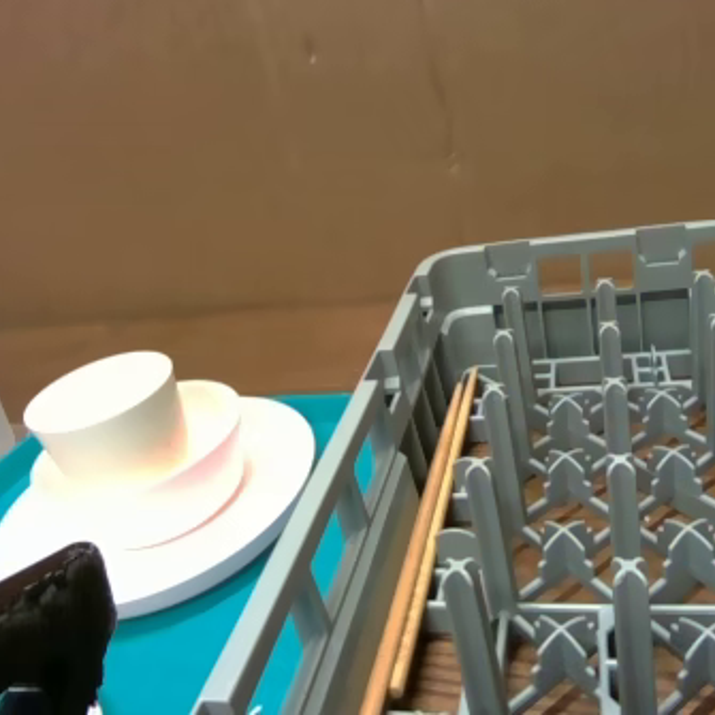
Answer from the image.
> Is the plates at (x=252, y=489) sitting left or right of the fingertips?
Left
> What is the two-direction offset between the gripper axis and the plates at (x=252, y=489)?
Left: 10.9 cm, then down: 18.0 cm
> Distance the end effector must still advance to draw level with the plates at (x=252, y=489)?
25.3 cm
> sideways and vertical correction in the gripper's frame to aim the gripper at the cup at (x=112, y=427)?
Left: 16.9 cm, then down: 12.2 cm
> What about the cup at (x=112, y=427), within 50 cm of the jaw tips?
Yes
